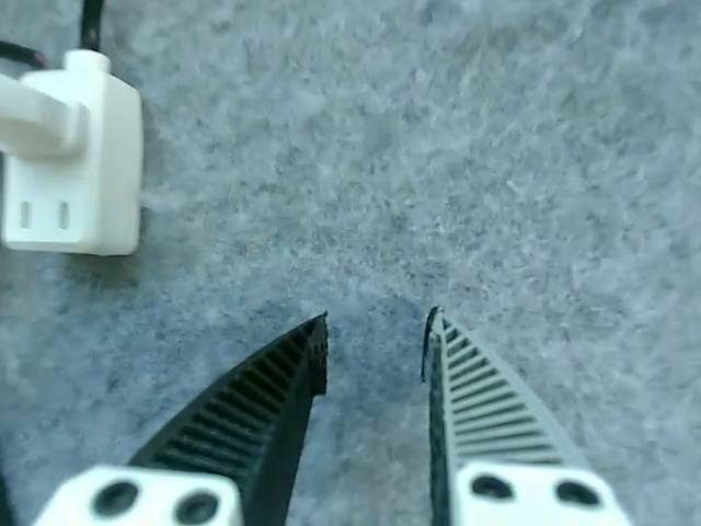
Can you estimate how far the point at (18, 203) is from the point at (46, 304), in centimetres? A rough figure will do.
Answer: It's about 4 cm.
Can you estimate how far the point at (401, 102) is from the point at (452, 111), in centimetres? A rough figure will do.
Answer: It's about 2 cm.
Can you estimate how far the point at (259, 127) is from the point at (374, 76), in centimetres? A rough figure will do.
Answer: It's about 5 cm.
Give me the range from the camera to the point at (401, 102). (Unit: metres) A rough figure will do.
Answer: The point at (401, 102) sits about 0.17 m away.
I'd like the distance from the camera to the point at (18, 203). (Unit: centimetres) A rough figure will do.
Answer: I'd estimate 18 cm.
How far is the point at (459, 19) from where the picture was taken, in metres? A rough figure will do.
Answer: Maybe 0.17 m.
